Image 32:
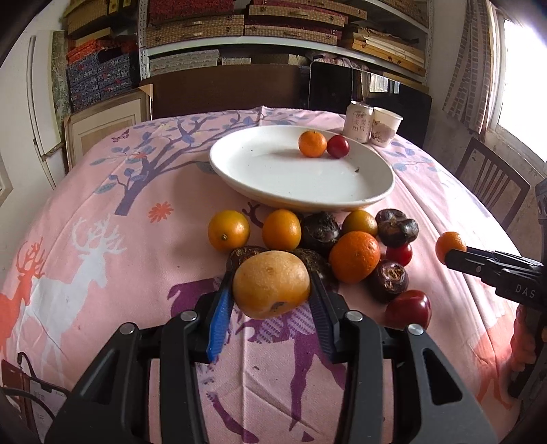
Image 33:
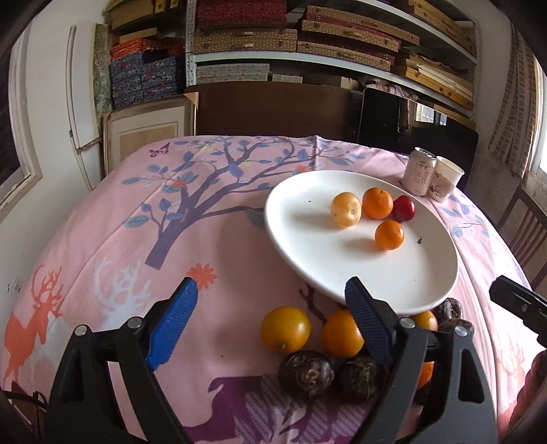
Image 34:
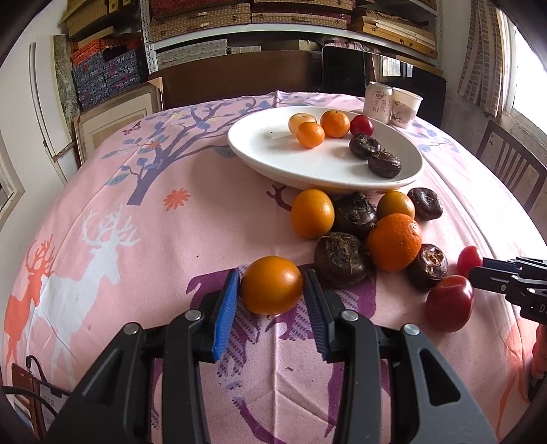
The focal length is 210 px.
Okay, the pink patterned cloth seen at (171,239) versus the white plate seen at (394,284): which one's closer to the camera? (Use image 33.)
The white plate.
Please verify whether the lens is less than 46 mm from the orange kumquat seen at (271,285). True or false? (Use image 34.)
False.
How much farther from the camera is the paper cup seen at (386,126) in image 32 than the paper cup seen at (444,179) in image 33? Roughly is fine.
71 mm.
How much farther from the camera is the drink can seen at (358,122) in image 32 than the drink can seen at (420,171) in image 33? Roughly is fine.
65 mm.
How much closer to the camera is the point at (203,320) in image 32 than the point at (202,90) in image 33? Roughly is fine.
831 mm.
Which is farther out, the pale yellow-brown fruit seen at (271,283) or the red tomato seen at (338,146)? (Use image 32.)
The red tomato.
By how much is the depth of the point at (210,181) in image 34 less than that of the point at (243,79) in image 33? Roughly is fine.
687 mm.
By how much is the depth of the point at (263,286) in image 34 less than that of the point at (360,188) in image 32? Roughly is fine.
151 mm.
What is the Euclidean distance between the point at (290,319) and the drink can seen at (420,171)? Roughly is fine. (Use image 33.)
Approx. 380 mm.
